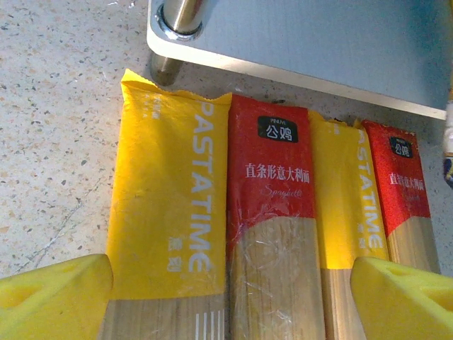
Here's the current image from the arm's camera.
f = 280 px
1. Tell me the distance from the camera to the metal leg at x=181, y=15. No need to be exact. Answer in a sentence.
The photo places the metal leg at x=181, y=15 at a depth of 17 cm.
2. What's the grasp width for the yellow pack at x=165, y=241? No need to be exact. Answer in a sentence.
The physical width of the yellow pack at x=165, y=241 comes out to 8 cm.
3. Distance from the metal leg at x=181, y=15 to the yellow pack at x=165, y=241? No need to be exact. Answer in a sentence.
The real-world distance between the yellow pack at x=165, y=241 and the metal leg at x=181, y=15 is approximately 14 cm.
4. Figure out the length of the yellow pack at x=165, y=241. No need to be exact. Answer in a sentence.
The longest visible dimension of the yellow pack at x=165, y=241 is 14 cm.
